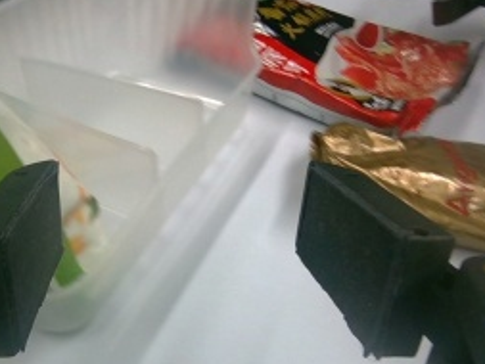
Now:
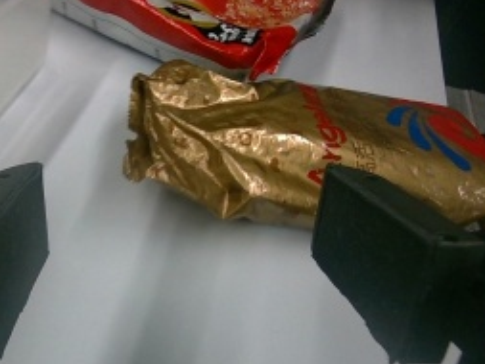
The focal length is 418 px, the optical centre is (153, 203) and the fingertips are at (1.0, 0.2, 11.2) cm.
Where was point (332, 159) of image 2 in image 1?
[465, 192]
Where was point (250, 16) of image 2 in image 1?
[396, 89]
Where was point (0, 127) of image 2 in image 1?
[216, 164]
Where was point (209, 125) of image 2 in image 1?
[367, 165]
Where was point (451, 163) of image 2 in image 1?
out of view
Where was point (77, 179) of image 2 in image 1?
[269, 199]
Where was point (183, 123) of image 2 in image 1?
[348, 163]
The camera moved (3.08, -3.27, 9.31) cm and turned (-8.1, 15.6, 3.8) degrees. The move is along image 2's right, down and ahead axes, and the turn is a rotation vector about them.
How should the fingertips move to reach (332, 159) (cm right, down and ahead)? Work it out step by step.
Match in image 1: (465, 192)
Lens distortion: small
Corrected for the turn = (465, 192) rotated by (8.1, -15.6, -3.8) degrees = (315, 123)
Shift in y = 123 - 159 = -36 px
Pixels from centre = 123 - 203 = -80 px
Depth = (focal length × move down - pixels from centre × move ahead) / shift = (418 × (-3.27) - (-80) × 9.31) / (-36) = (-1366.86 - (-744.8)) / (-36) = -622.06 / (-36) = 17.3 cm
Right of the camera = (x - centre x) × depth / focal length = (332 - 153) × 17.3 / 418 = 7.4 cm
Down from the camera = (y - centre y) × depth / focal length = (159 - 203) × 17.3 / 418 = -1.8 cm
Offset = (right, down, depth) - fingertips = (7.4, -1.8, 17.3) - (1.0, 0.2, 11.2) = (6.4, -2.0, 6.1) cm
Between the fingers? no
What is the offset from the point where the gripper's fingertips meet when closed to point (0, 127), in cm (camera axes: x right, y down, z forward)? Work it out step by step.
Match in image 1: (216, 164)
Lens distortion: small
Corrected for the turn = (216, 164) rotated by (8.1, -15.6, -3.8) degrees = (97, 103)
Shift in x = 97 - 0 = 97 px
Pixels from centre = 97 - 153 = -56 px
Depth = (focal length × move right - pixels from centre × move ahead) / shift = (418 × 3.08 - (-56) × 9.31) / 97 = (1287.44 - (-521.36)) / 97 = 1808.8 / 97 = 18.6 cm
Right of the camera = (x - centre x) × depth / focal length = (0 - 153) × 18.6 / 418 = -6.8 cm
Down from the camera = (y - centre y) × depth / focal length = (127 - 203) × 18.6 / 418 = -3.4 cm
Offset = (right, down, depth) - fingertips = (-6.8, -3.4, 18.6) - (1.0, 0.2, 11.2) = (-7.8, -3.6, 7.4) cm
Between the fingers? no
